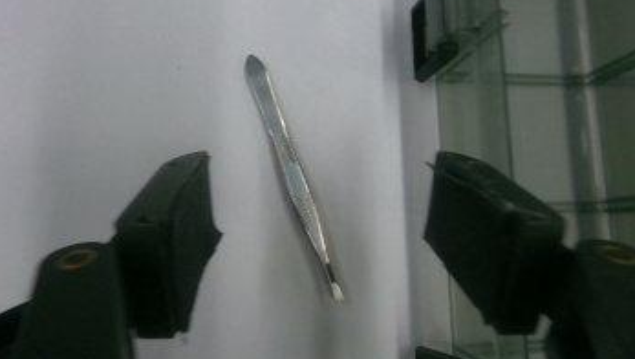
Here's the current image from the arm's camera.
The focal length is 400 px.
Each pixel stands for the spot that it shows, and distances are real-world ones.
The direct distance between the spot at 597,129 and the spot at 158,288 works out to 162 mm.
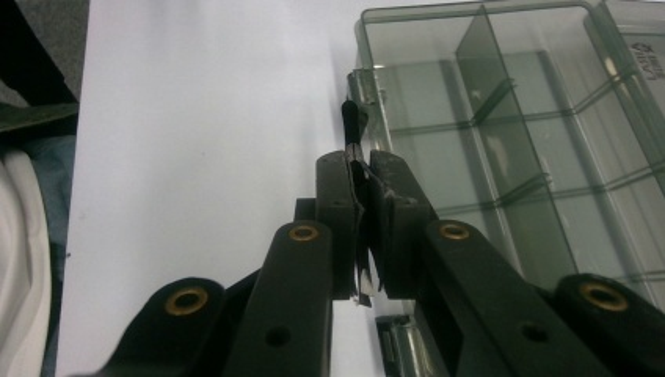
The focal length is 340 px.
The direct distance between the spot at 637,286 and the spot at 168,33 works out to 295 mm.
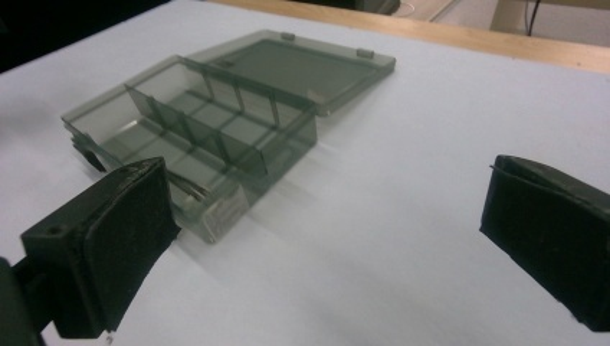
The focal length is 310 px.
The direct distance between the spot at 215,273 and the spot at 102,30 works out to 626 mm.
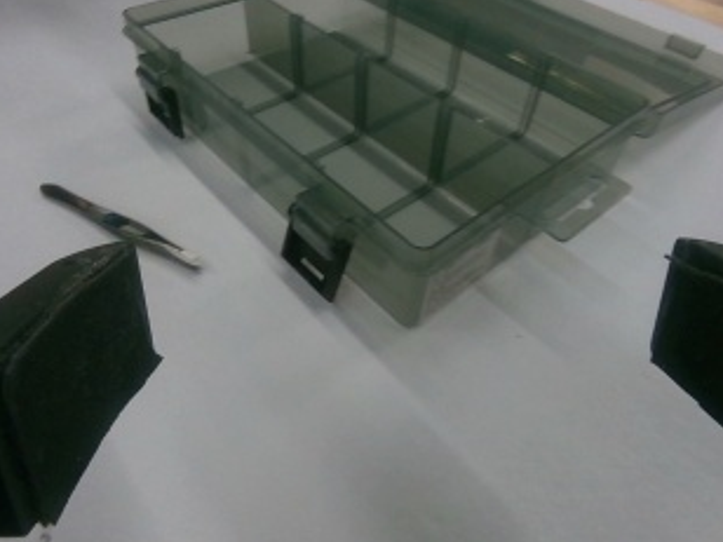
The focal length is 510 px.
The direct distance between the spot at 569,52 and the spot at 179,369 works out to 275 mm.
